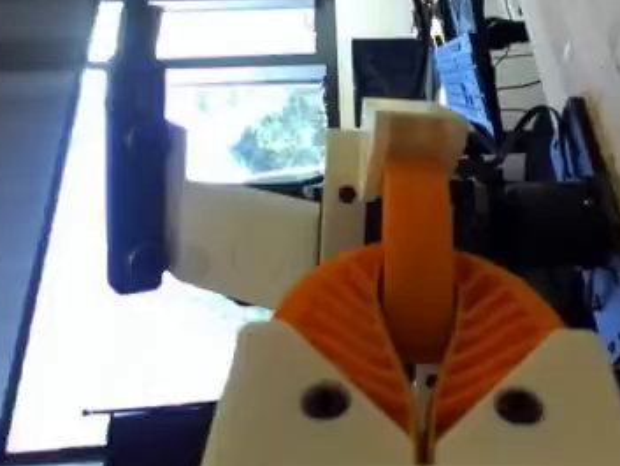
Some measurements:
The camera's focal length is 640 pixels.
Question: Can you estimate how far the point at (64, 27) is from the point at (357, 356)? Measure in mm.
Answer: 3008 mm

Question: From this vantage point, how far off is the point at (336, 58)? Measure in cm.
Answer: 294.0 cm

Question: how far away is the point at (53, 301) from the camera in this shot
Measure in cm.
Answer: 223.2 cm

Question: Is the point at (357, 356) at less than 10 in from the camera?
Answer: yes

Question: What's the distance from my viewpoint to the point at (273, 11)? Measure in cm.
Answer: 318.8 cm

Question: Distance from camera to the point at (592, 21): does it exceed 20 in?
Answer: no

